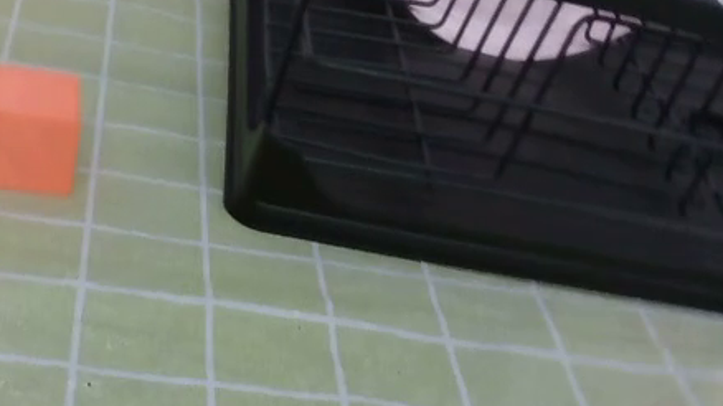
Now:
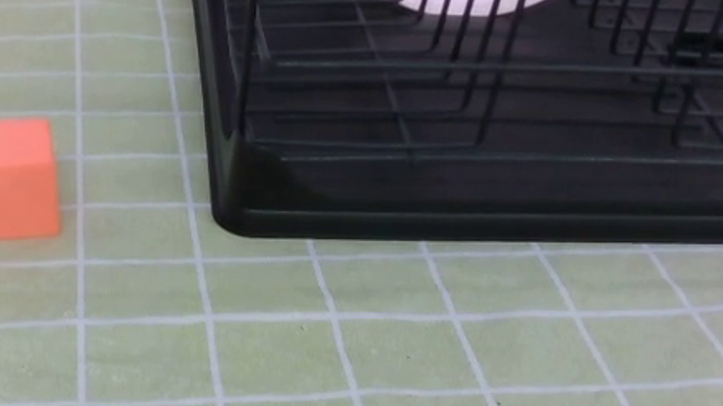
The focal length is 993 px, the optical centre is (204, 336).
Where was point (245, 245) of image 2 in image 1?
[252, 237]
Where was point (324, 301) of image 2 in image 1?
[324, 304]
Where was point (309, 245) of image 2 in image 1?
[315, 248]
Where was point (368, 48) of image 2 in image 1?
[398, 66]
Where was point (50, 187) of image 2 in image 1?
[70, 145]
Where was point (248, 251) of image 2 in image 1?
[254, 244]
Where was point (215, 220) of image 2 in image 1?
[225, 208]
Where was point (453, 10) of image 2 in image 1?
[487, 49]
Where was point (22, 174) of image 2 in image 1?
[45, 127]
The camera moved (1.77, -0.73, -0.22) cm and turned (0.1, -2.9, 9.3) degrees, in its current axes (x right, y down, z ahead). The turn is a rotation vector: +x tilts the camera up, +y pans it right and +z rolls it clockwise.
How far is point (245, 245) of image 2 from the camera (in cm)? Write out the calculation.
Match in image 1: (252, 237)
Lens distortion: small
Corrected for the turn = (252, 237) rotated by (-0.1, 2.9, -9.3) degrees = (286, 228)
Disparity in x = 286 - 245 = 41 px
Pixels from centre = 286 - 204 = 82 px
Depth = (focal length * move right - pixels from centre * move ahead) / disparity = (993 * 1.77 - 82 * (-0.22)) / 41 = (1757.61 - (-18.04)) / 41 = 1775.65 / 41 = 43.3 cm
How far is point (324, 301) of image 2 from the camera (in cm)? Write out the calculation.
Match in image 1: (324, 304)
Lens distortion: small
Corrected for the turn = (324, 304) rotated by (-0.1, 2.9, -9.3) degrees = (368, 282)
Disparity in x = 368 - 324 = 44 px
Pixels from centre = 368 - 204 = 164 px
Depth = (focal length * move right - pixels from centre * move ahead) / disparity = (993 * 1.77 - 164 * (-0.22)) / 44 = (1757.61 - (-36.08)) / 44 = 1793.69 / 44 = 40.8 cm
